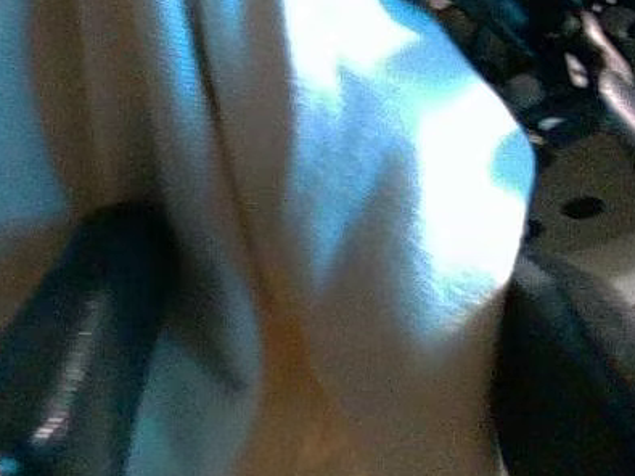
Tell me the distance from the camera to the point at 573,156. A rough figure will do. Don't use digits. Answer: Four inches.
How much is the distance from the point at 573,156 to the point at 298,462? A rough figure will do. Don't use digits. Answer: Two inches.
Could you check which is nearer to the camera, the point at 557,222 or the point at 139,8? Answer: The point at 139,8.
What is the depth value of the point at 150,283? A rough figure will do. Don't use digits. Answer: Three inches.
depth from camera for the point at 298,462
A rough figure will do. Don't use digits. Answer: Four inches.
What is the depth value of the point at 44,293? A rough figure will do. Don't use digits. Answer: Three inches.
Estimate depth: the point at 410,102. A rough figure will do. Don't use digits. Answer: Three inches.
